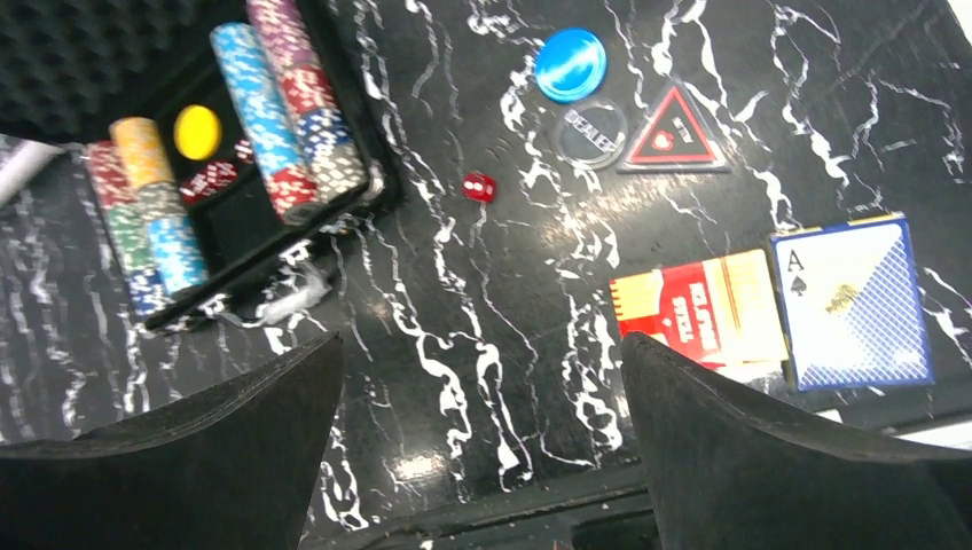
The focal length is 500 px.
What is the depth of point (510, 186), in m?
0.366
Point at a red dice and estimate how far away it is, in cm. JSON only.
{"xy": [477, 182], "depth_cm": 35.6}
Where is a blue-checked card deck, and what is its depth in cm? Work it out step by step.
Position in the image: (845, 264)
Edge pixels: (836, 225), (863, 385)
Span in the image = √((863 − 836)² + (385 − 225)²) = 162 px
True span ≈ 9.0 cm
Distance = focal length × true span / span in the image = 500 × 9.0 / 162 = 27.8 cm
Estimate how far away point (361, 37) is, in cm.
40.9
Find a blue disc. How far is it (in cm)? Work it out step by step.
Position in the image: (572, 60)
Edge pixels: (543, 92), (597, 38)
Span in the image = √((597 − 543)² + (92 − 38)²) = 76 px
True span ≈ 5.0 cm
Distance = focal length × true span / span in the image = 500 × 5.0 / 76 = 32.9 cm
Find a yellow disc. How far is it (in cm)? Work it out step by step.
Position in the image: (197, 123)
Edge pixels: (198, 105), (198, 159)
Span in the image = 159 − 105 = 54 px
True span ≈ 5.1 cm
Distance = focal length × true span / span in the image = 500 × 5.1 / 54 = 47.2 cm
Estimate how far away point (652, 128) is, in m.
0.323
